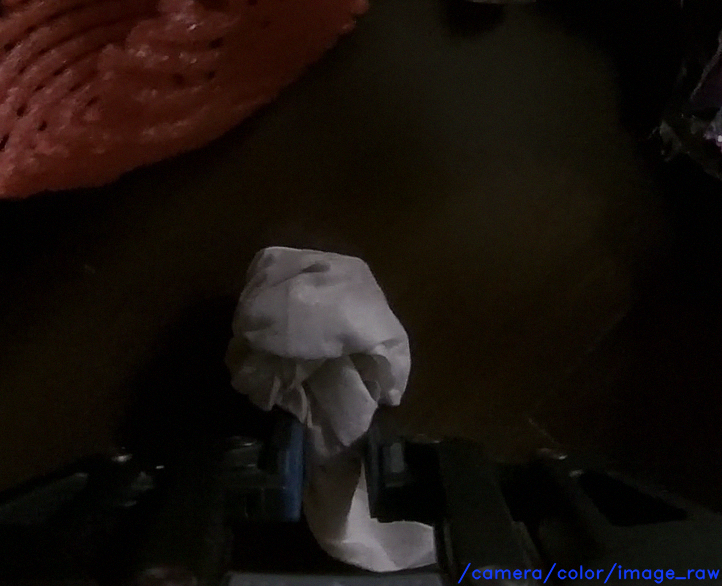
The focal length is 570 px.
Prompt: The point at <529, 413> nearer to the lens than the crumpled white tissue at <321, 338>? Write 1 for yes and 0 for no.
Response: 0

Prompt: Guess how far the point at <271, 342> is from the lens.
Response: 11.5 centimetres

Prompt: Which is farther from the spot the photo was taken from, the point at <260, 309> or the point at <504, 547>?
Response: the point at <260, 309>

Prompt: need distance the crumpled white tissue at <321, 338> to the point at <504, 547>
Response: 5.9 centimetres

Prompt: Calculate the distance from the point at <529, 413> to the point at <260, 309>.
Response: 8.6 centimetres

